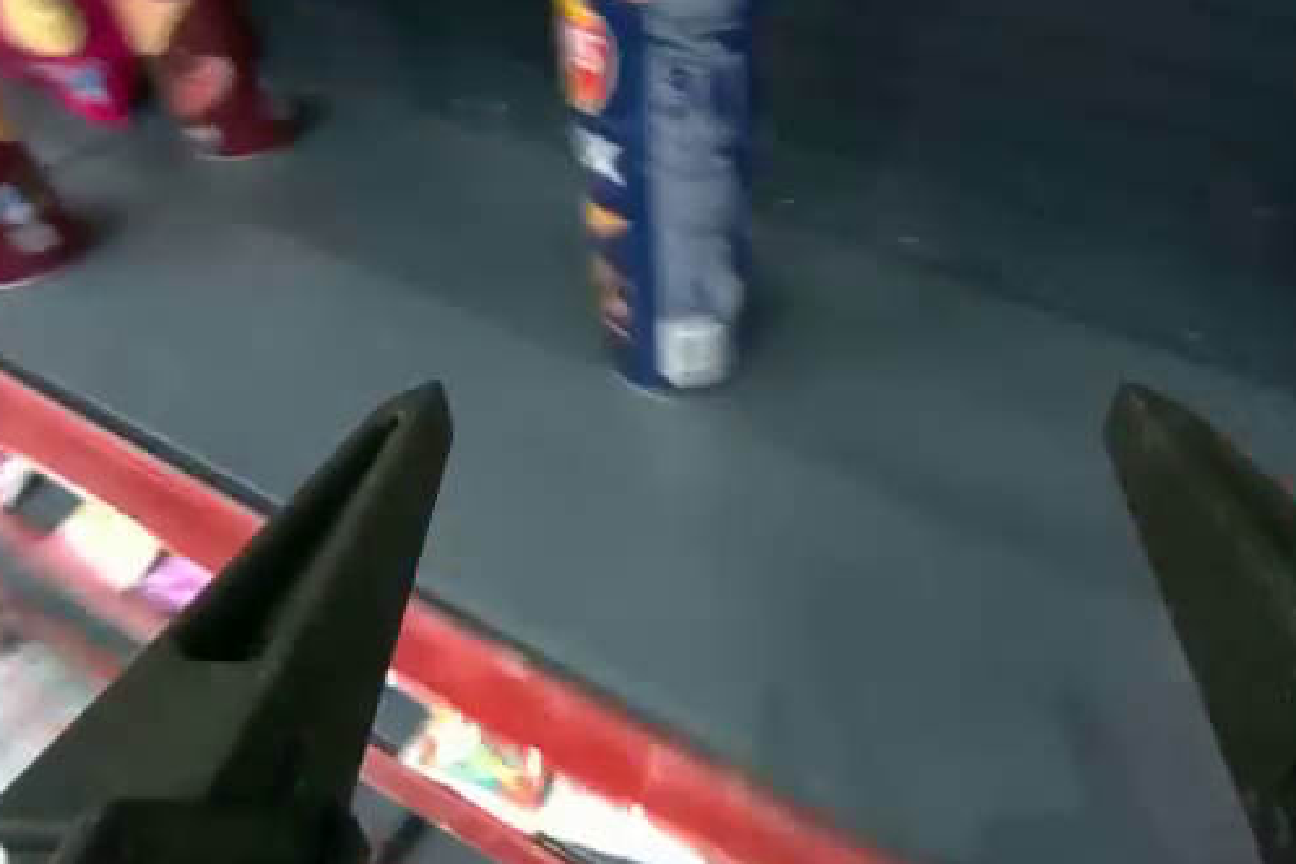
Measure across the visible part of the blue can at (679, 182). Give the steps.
True size ≈ 6.0 cm
Endpoints: (584, 182), (748, 182)
Apparent size = 748 - 584 = 164 px
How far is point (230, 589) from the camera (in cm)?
8.2
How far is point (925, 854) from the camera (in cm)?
27.4
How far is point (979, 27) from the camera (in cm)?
38.2
